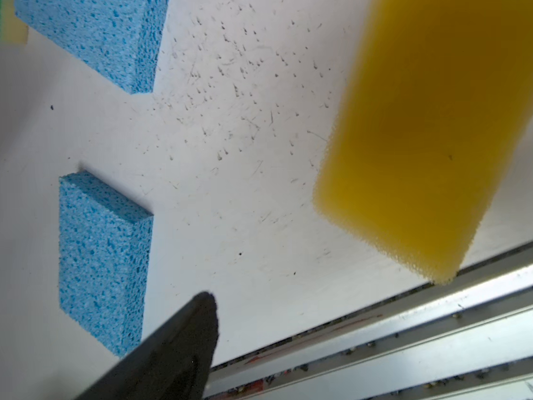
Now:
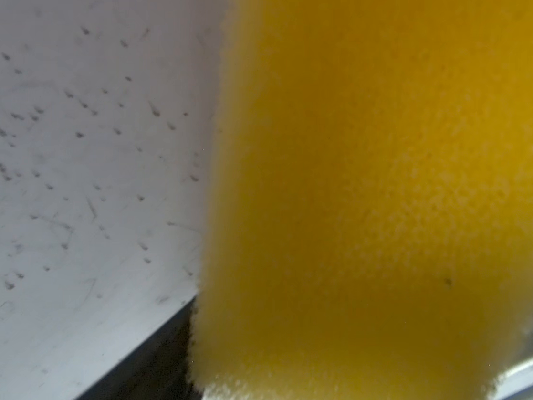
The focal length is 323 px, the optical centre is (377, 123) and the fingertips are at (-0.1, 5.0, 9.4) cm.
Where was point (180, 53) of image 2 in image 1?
[334, 36]
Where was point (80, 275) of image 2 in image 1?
[255, 157]
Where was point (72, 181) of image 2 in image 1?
[266, 100]
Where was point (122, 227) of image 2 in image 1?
[284, 130]
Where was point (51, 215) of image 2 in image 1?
[251, 119]
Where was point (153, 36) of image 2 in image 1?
[323, 27]
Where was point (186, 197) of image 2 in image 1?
[319, 117]
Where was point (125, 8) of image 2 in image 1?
[313, 13]
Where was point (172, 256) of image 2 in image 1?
[305, 152]
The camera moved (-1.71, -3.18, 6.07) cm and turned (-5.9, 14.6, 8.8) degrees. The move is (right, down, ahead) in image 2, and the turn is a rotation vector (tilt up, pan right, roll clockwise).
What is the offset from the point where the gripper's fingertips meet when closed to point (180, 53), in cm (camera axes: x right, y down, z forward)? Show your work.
Same point in image 1: (334, 36)
Lens distortion: small, but non-square pixels can throw off triangulation
Depth ~ 8.0 cm
Right of the camera = (x - centre x) * depth / focal length = (180 - 377) * 8.0 / 323 = -4.9 cm
Down from the camera = (y - centre y) * depth / focal length = (53 - 123) * 8.0 / 323 = -1.7 cm
Offset = (right, down, depth) - fingertips = (-4.9, -1.7, 8.0) - (-0.1, 5.0, 9.4) = (-4.8, -6.7, -1.4) cm
Would the fingertips close on that exact spot? no
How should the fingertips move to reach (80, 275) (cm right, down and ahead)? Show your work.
Same point in image 1: (255, 157)
Lens distortion: small
With the camera's turn undone = (255, 157) rotated by (5.9, -14.6, -8.8) degrees = (156, 154)
Parallax in y = 154 - 275 = -121 px
Pixels from centre = 154 - 123 = 31 px
Depth = (focal length * move down - pixels from centre * move ahead) / parallax = (323 * (-3.18) - 31 * 6.07) / (-121) = (-1027.14 - 188.17) / (-121) = -1215.31 / (-121) = 10.0 cm
Right of the camera ~ -9.3 cm
Down from the camera ~ 4.5 cm
Offset = (right, down, depth) - fingertips = (-9.3, 4.5, 10.0) - (-0.1, 5.0, 9.4) = (-9.2, -0.5, 0.6) cm
Would the fingertips close on that exact spot? no
